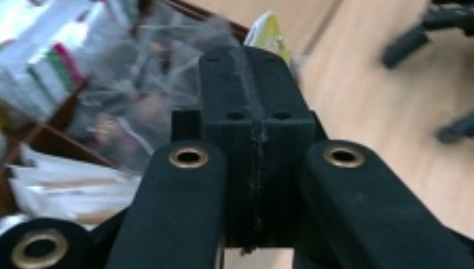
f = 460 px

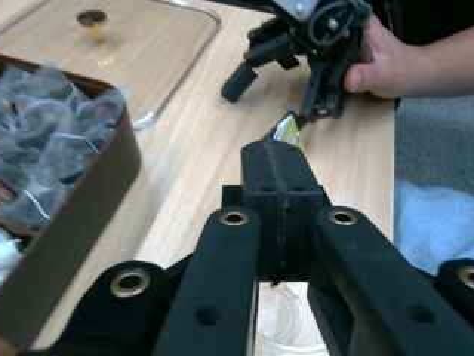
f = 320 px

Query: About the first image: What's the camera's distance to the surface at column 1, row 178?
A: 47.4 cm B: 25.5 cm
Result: B
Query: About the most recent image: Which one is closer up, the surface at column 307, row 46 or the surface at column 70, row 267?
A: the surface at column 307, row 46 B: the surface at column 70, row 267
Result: B
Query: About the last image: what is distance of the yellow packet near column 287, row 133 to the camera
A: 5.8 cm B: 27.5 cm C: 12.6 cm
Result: B
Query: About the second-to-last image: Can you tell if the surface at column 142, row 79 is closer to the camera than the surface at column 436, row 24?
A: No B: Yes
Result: B
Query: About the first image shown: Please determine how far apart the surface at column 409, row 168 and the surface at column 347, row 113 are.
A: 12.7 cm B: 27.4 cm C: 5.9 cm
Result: C
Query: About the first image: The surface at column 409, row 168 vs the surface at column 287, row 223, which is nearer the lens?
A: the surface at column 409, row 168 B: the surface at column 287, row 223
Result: B
